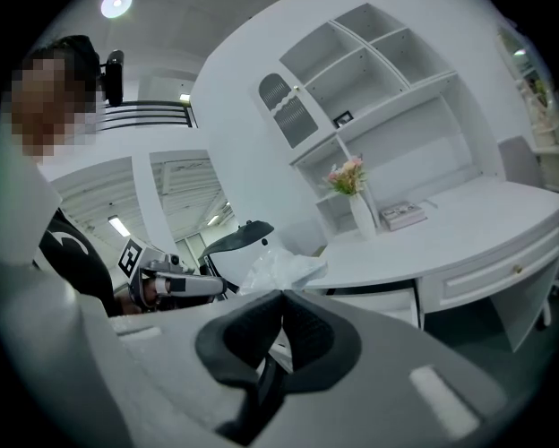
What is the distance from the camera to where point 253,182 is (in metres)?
1.349

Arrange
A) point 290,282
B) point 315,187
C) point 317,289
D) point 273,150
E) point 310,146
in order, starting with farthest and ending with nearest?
point 273,150, point 315,187, point 310,146, point 317,289, point 290,282

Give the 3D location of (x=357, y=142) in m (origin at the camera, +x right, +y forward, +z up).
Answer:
(0.489, 0.699, 0.509)

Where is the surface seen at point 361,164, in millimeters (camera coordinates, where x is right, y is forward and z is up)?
(314, 446, 229)

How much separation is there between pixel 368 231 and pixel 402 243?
16.2cm

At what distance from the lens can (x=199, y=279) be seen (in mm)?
165

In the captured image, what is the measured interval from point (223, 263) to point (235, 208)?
38.44 inches

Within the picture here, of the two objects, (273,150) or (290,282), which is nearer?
(290,282)

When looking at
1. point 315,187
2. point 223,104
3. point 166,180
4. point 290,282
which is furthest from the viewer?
point 166,180

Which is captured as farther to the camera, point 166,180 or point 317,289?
point 166,180

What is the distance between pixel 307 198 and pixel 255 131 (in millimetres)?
819

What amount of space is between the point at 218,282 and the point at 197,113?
2708mm

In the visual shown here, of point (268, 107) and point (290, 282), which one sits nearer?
point (290, 282)

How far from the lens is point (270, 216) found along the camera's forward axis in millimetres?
1352

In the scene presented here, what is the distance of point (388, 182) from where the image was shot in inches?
26.18

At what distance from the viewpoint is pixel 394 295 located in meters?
0.334

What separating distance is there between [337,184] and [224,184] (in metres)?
1.526

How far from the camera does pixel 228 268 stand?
2.694 ft

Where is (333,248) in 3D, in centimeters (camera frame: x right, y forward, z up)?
(27.8, 66.0, -12.7)

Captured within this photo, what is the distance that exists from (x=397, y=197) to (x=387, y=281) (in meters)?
0.642

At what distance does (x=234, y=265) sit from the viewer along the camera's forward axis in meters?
0.815

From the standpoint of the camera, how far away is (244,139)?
1242mm

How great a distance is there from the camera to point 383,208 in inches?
28.27
